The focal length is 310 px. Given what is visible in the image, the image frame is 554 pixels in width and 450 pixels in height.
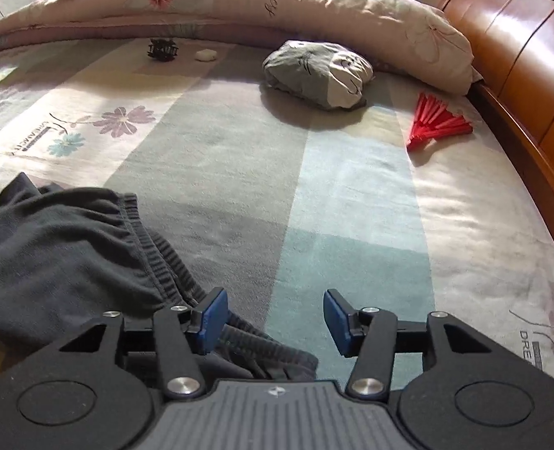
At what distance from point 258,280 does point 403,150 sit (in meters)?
0.364

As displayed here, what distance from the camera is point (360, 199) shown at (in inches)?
15.80

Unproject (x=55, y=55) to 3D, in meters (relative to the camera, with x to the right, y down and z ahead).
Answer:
(-0.705, -0.538, 0.693)

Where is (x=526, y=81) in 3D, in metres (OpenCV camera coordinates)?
(0.644, -0.370, 0.547)

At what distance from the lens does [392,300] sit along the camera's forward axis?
30.0cm

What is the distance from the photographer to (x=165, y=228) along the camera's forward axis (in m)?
0.332

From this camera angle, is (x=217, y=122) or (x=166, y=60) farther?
(x=166, y=60)

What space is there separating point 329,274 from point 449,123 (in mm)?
494

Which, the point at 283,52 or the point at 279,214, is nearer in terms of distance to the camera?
the point at 279,214

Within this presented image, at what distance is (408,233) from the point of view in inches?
14.55

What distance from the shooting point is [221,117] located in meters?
0.494

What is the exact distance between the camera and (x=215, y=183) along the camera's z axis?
385 mm

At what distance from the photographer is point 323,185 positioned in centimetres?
41.1

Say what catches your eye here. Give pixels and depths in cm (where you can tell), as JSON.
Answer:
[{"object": "bundled grey garment", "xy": [321, 72], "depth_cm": 51.9}, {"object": "red folding fan", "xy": [434, 124], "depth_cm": 56.2}, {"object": "ribbed waistband", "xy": [169, 266]}, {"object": "black hair clip", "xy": [163, 49], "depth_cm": 64.8}]

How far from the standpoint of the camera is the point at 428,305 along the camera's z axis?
0.298 m

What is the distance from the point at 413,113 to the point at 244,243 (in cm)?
51.6

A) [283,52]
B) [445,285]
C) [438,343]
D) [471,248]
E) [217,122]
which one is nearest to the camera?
[438,343]

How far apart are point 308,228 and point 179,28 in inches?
30.39
